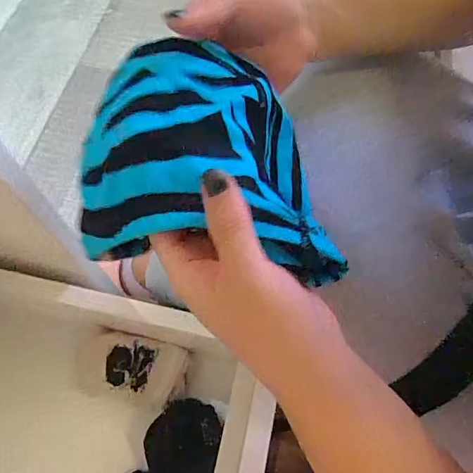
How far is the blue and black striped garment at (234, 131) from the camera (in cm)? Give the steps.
Opposite edges: (82, 244), (336, 246)
Real size ≈ 13.7 cm
Apparent size = √((336 - 82)² + (246 - 244)²) = 254 px
Focal length ≈ 430 px
Distance from the camera = focal length × real size / apparent size = 430 × 13.7 / 254 = 23.2 cm
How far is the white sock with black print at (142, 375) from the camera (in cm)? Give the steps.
Opposite edges: (75, 359), (185, 379)
Real size ≈ 12.0 cm
Apparent size = √((185 - 75)² + (379 - 359)²) = 112 px
Distance from the camera = focal length × real size / apparent size = 430 × 12.0 / 112 = 46.1 cm
